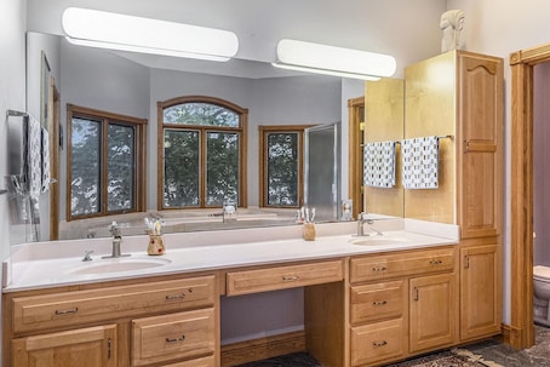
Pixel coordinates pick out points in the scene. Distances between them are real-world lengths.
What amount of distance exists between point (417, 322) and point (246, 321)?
110cm

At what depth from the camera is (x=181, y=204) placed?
8.10ft

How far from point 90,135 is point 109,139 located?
0.33 feet

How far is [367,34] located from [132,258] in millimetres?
2247

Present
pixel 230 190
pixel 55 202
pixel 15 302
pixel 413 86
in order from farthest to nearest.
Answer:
1. pixel 413 86
2. pixel 230 190
3. pixel 55 202
4. pixel 15 302

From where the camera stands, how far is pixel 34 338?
1698mm

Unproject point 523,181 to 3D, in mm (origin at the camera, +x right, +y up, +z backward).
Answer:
(1736, 18, -2712)

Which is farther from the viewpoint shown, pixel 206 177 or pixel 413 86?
pixel 413 86

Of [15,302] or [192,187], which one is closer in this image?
[15,302]

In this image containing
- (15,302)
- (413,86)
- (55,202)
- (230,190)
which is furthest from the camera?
(413,86)

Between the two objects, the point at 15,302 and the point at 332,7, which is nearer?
the point at 15,302

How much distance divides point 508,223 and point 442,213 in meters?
0.49

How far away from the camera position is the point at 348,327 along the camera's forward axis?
2.34m

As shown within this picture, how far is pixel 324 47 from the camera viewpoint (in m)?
2.74

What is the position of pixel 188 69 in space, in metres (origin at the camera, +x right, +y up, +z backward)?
(-0.53, 0.70, -2.46)

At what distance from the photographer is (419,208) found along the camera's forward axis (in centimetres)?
301

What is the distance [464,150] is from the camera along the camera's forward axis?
8.82 ft

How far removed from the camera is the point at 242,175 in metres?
2.60

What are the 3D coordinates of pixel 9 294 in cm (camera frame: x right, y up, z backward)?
(-106, -44, -166)

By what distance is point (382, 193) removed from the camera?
3081 millimetres

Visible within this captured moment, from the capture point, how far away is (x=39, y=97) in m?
2.11

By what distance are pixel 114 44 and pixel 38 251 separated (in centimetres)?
117

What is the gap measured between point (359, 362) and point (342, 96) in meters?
1.77
